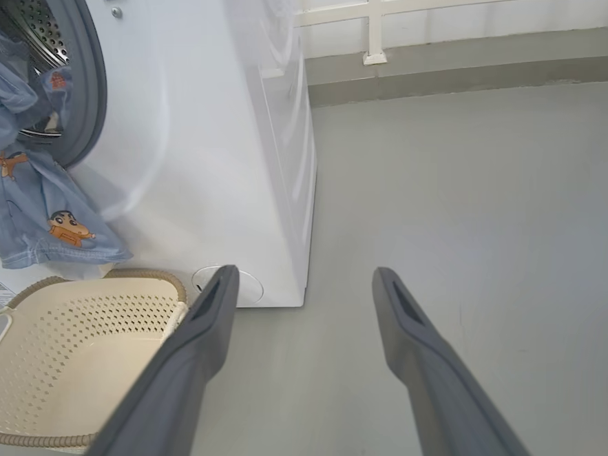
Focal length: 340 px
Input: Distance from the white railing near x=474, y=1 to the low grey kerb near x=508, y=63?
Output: 20.6 cm
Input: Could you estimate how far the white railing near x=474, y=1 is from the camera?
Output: 95.3 cm
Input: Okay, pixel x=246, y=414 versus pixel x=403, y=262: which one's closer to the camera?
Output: pixel x=246, y=414
